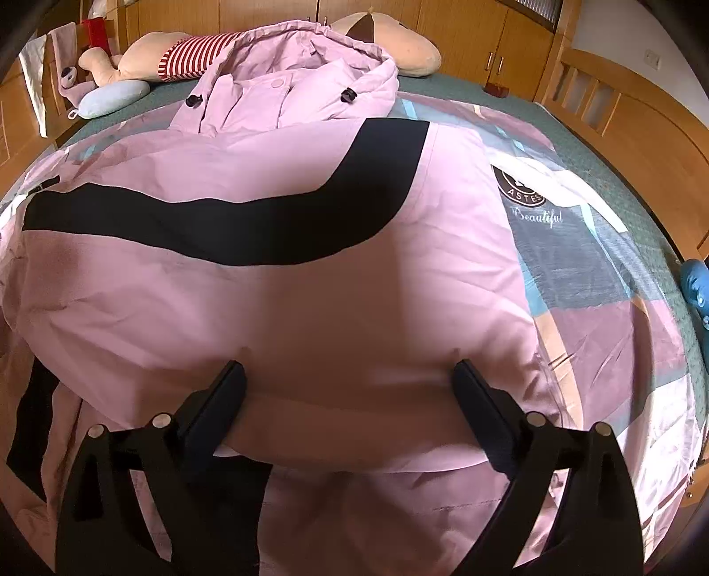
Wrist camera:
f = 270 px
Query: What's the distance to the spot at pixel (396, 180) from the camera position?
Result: Roughly 14.7 centimetres
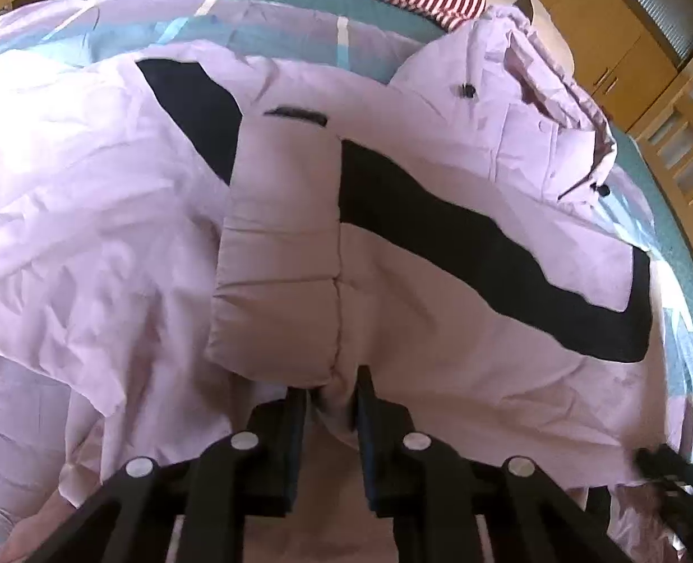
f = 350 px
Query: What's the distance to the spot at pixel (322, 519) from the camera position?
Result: Roughly 10.6 centimetres
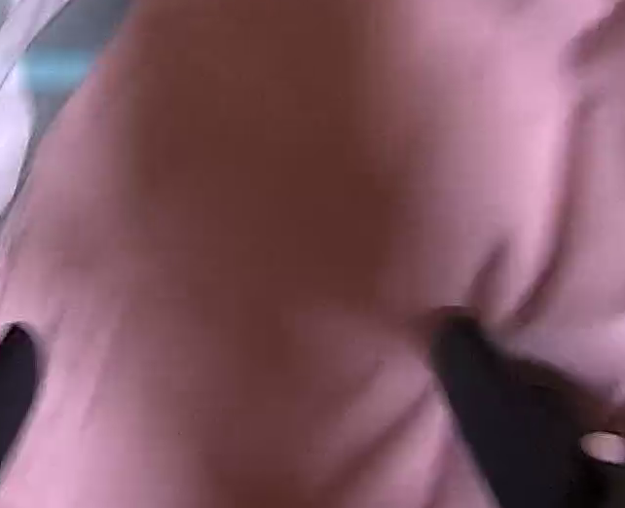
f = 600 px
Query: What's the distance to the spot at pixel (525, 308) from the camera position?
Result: Roughly 11.5 centimetres
